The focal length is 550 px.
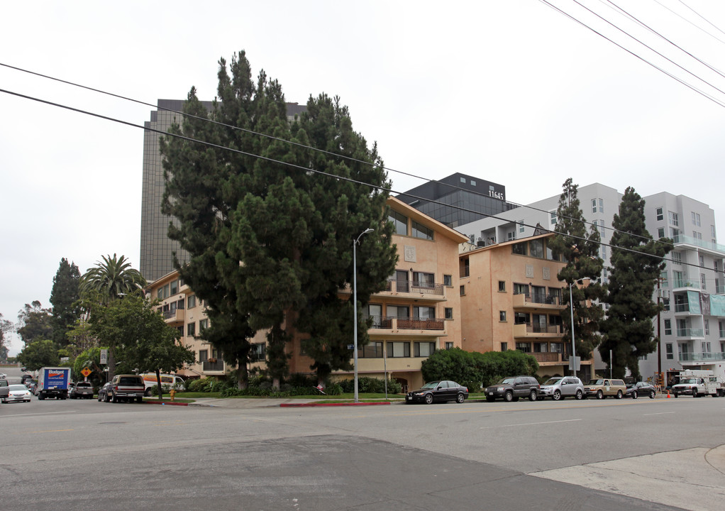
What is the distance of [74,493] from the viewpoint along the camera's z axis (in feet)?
25.7

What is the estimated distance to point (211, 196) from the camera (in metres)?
36.1

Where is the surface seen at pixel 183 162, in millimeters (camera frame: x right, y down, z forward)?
(-11592, -6037, 35312)

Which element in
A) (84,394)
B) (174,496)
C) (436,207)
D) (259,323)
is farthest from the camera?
(436,207)

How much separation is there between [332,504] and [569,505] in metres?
3.28

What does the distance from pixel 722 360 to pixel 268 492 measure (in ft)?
238

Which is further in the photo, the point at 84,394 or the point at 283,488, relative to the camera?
the point at 84,394

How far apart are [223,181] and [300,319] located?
988 cm

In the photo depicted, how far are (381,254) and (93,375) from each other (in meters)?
46.5

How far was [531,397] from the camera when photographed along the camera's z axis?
3556 cm

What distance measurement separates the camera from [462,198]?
251ft

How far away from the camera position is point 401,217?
44406mm

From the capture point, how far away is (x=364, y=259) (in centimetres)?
3325

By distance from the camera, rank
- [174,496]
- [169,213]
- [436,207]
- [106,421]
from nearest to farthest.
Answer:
[174,496]
[106,421]
[169,213]
[436,207]

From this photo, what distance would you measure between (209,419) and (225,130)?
23152mm

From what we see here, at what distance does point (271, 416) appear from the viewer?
1988 centimetres

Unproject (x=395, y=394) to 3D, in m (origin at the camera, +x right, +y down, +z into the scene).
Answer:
(2.28, 9.64, 37.75)

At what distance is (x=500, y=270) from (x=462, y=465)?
4076 centimetres

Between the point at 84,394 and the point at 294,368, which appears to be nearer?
the point at 294,368

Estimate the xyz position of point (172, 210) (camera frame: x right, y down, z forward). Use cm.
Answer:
(-1248, -295, 3575)

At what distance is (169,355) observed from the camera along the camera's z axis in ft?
117

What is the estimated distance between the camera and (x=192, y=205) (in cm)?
3519

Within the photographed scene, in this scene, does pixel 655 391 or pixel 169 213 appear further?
pixel 655 391
